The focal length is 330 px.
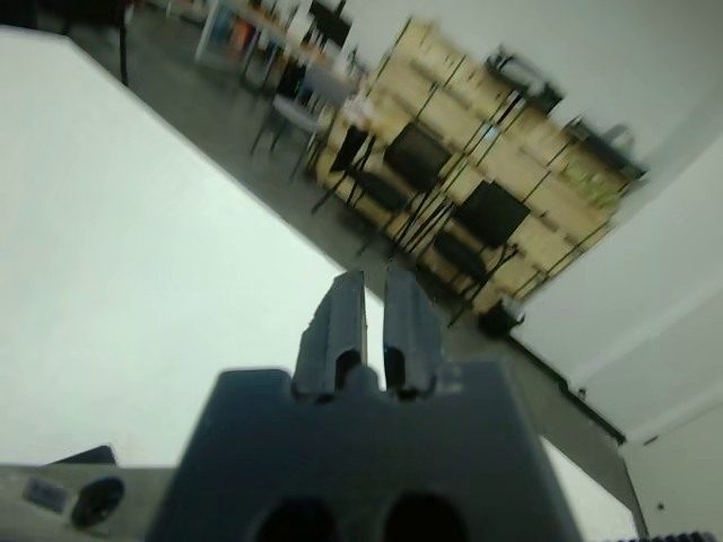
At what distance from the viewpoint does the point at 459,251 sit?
7.616ft

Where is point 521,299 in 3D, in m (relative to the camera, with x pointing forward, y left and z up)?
(2.696, -1.192, -0.081)

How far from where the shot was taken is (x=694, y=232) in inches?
80.87

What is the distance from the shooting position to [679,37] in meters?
2.060

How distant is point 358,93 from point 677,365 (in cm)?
329.3

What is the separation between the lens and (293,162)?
3044mm

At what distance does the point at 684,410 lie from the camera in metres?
2.306

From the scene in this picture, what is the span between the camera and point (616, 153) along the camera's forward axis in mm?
2185

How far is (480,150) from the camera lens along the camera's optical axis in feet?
8.488

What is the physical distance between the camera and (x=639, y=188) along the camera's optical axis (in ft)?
7.565

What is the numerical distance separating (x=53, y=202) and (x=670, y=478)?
3173 millimetres

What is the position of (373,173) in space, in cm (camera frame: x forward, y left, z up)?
(262.1, -0.2, 91.1)

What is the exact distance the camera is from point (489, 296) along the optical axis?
279.2cm

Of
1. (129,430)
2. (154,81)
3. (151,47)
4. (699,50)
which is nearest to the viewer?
(129,430)

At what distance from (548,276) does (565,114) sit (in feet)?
3.788

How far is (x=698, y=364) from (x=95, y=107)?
3.244 metres

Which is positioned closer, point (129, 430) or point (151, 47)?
point (129, 430)

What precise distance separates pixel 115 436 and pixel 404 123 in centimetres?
301.7

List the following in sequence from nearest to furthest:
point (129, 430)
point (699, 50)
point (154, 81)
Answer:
point (129, 430) < point (699, 50) < point (154, 81)

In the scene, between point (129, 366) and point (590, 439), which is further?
point (590, 439)

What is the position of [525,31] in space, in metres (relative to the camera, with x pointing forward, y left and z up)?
(2.401, -1.108, 1.878)

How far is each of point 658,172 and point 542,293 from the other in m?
1.077

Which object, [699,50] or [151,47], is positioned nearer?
[699,50]
